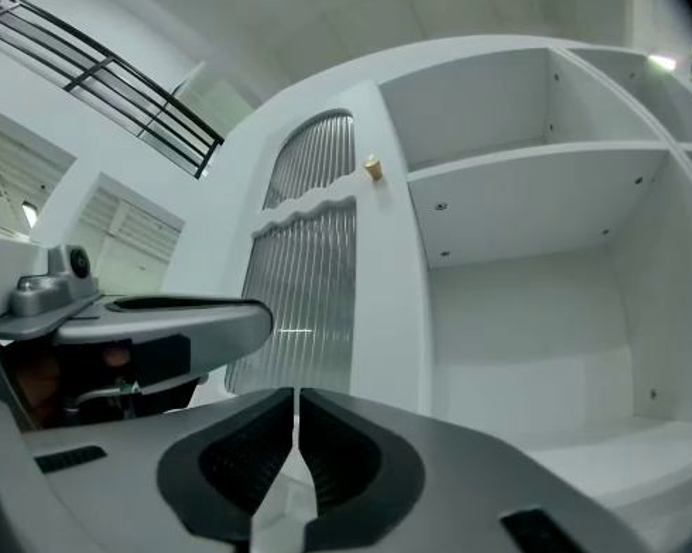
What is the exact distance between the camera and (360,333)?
0.186m

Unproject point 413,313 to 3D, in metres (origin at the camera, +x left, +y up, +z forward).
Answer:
(-0.055, -0.030, 0.174)

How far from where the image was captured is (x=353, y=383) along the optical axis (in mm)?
170

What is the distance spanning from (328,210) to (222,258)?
2.657ft

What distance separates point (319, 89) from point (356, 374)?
67.79 inches

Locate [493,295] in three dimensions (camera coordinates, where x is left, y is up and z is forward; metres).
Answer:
(-0.269, -0.031, 0.364)

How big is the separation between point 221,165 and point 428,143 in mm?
1858

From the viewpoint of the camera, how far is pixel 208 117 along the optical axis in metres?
2.276

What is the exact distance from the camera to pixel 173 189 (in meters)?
1.318

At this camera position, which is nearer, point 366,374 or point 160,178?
point 366,374

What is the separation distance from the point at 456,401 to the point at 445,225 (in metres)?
0.285

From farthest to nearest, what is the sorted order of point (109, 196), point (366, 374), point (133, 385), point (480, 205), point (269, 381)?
1. point (109, 196)
2. point (480, 205)
3. point (269, 381)
4. point (366, 374)
5. point (133, 385)

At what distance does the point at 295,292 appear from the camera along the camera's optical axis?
0.249 meters

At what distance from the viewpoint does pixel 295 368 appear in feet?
0.682

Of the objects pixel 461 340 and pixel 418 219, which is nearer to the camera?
pixel 418 219

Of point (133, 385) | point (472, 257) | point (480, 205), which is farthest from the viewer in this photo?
point (472, 257)

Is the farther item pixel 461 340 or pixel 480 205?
pixel 461 340

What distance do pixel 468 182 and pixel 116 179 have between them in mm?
1934

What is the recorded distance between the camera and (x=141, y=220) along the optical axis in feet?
4.920

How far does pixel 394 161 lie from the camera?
24.9cm

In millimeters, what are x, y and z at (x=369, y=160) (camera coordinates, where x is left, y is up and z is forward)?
(-30, 134, 236)

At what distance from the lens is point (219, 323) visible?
84mm

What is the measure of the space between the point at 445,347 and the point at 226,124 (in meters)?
3.849
